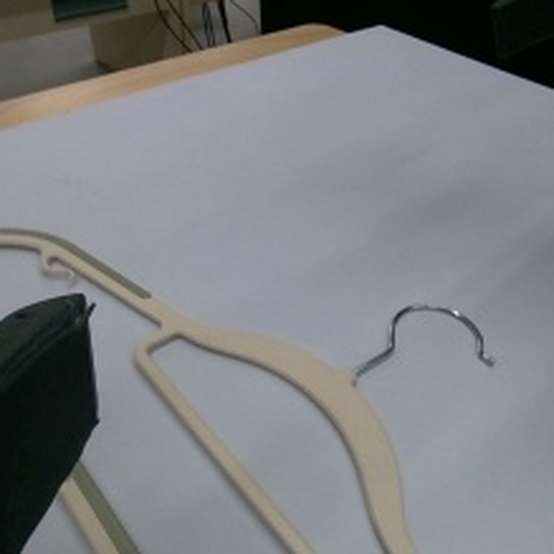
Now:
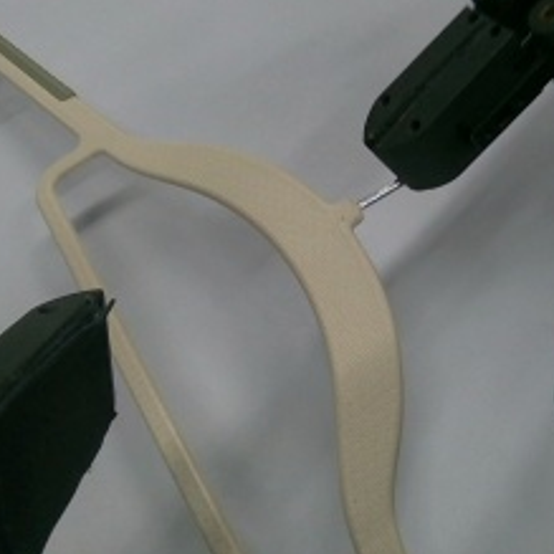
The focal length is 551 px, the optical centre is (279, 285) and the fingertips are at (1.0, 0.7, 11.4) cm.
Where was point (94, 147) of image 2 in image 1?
[173, 331]
